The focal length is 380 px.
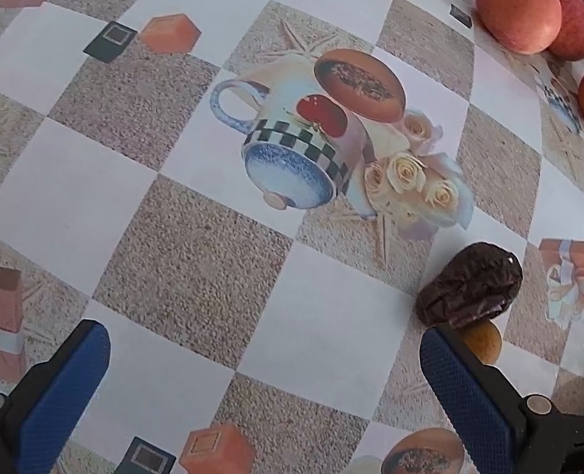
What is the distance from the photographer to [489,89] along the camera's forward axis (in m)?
0.208

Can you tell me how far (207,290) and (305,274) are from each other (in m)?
0.042

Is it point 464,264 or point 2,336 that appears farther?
point 464,264

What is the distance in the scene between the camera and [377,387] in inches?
6.25

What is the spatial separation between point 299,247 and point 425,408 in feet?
0.334

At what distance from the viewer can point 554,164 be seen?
21.2 cm

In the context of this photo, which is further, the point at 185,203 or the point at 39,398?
the point at 185,203

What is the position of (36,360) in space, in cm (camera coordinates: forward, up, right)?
(12.4, -5.4, -10.5)

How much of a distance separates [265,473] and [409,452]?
0.234ft

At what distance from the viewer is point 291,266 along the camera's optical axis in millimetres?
160

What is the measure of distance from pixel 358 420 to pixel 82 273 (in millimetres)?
136

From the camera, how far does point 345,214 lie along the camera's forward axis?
17.1 cm

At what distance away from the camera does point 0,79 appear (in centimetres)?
13.8

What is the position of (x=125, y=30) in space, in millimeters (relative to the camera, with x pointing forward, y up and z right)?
(159, 107, -86)

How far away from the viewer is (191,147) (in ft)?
0.522

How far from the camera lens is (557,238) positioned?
0.662 ft

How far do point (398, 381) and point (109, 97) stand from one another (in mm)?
191

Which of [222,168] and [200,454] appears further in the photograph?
[222,168]

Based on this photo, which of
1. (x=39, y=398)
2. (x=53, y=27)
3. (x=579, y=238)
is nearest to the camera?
(x=39, y=398)

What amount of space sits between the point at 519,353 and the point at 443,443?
2.72 inches

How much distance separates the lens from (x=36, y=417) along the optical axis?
0.059 meters

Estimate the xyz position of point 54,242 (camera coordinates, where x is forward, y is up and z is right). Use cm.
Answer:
(13.6, -0.4, -10.0)

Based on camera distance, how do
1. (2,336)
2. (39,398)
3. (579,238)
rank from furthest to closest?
(579,238), (2,336), (39,398)
